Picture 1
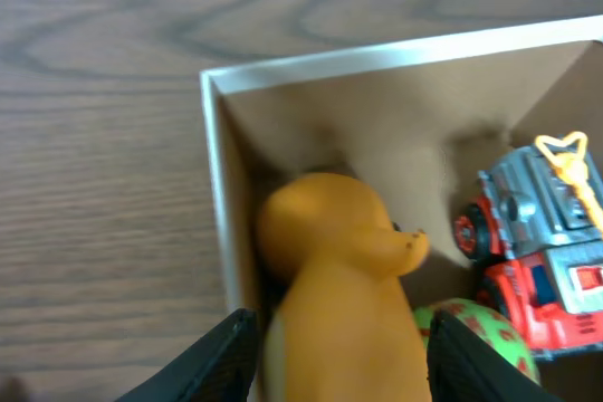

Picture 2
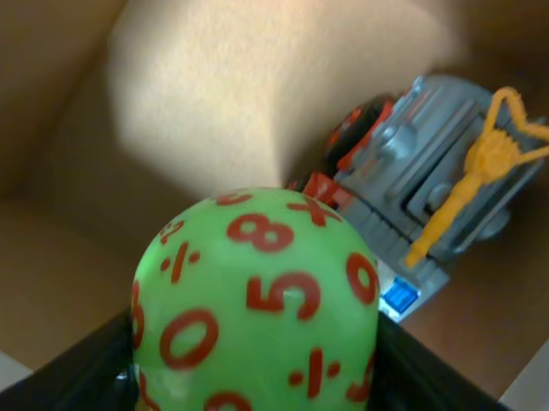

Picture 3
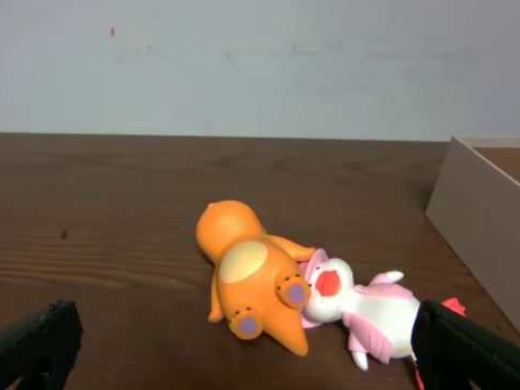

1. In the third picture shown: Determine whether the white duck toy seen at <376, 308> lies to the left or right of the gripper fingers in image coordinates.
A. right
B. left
A
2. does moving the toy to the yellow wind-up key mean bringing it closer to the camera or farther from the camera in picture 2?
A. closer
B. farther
B
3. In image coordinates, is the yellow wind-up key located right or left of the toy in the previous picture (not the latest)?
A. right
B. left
A
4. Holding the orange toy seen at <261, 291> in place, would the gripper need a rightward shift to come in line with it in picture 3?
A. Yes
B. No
A
